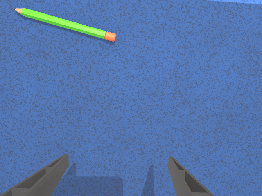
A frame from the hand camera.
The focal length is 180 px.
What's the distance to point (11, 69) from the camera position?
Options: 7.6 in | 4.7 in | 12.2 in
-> 7.6 in
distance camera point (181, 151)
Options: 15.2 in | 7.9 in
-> 7.9 in
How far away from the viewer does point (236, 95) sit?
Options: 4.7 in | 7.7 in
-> 7.7 in
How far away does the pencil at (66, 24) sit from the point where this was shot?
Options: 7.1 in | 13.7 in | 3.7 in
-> 7.1 in
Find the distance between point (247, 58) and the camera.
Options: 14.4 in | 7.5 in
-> 7.5 in
